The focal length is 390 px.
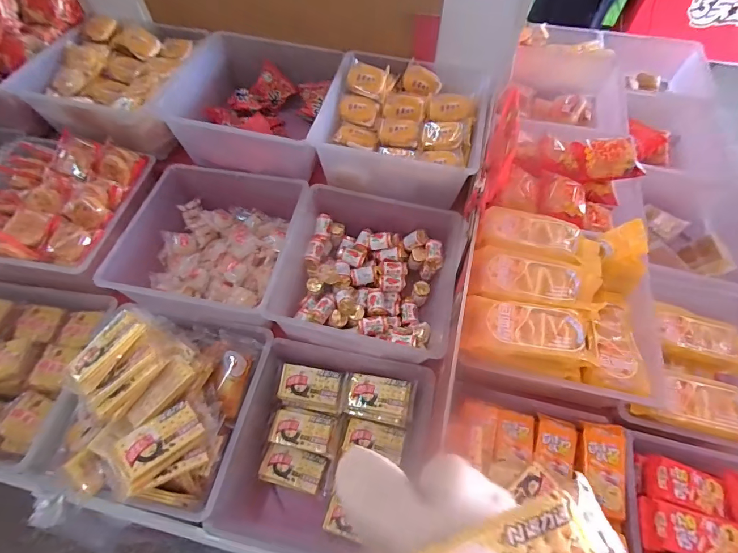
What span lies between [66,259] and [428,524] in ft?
2.243

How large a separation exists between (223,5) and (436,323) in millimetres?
885

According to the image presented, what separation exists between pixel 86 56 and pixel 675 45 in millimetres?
1482

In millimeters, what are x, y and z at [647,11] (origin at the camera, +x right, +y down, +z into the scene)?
(1242, -1184, 1753)

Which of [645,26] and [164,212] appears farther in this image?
[645,26]

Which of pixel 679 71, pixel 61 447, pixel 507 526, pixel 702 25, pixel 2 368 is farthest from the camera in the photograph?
pixel 702 25

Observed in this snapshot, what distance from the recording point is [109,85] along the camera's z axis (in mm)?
760

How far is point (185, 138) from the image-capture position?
711 millimetres

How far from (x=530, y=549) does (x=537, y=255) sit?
479mm

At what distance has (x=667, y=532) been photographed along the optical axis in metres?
0.502

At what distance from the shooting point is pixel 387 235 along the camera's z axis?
75.4cm

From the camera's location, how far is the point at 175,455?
1.726 feet

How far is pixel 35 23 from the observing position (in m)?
0.746

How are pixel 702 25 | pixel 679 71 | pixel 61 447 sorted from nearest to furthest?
pixel 61 447, pixel 679 71, pixel 702 25

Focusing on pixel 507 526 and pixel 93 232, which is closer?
pixel 507 526

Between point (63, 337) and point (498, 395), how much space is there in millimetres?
742

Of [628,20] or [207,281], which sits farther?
[628,20]

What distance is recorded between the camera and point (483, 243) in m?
0.656

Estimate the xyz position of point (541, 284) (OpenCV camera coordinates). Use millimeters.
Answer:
(261, 12, 593)

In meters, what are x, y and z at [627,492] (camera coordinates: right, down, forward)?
(0.370, 0.310, 0.562)

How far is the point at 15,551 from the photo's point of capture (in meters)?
1.002

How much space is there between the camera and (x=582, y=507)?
22.4 cm

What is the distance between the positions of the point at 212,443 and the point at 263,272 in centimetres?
28.1
